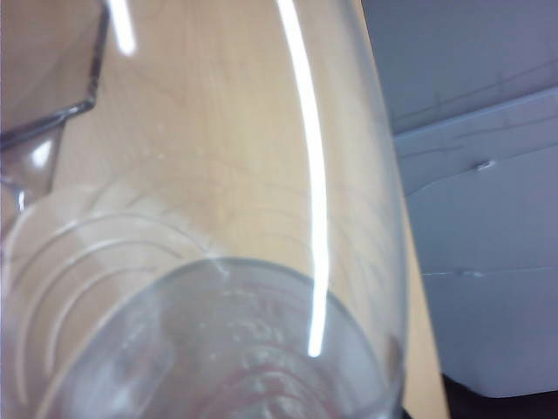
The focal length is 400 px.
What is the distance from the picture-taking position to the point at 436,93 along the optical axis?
159.3 cm

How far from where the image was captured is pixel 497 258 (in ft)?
4.975

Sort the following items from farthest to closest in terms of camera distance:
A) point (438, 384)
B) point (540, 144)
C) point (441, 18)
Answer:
point (441, 18), point (540, 144), point (438, 384)

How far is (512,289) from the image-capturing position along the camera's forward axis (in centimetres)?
149.8

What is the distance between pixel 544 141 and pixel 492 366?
2.850 ft

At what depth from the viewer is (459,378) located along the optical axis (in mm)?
1624

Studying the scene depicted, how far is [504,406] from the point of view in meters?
1.290

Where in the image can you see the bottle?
(219, 263)

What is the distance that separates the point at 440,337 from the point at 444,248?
0.374 meters

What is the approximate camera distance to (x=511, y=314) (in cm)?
150.6

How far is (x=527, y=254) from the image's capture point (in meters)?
1.463

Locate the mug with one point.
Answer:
[48, 61]

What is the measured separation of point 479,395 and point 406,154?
0.940 metres

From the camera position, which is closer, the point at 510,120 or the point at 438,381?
the point at 438,381

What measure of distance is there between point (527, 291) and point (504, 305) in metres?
0.099

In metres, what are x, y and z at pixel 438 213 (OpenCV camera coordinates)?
(0.630, 0.021, 1.625)

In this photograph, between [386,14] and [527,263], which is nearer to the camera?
[527,263]

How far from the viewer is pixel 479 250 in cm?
154.7

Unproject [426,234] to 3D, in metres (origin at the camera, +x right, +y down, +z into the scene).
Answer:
(0.595, 0.109, 1.657)
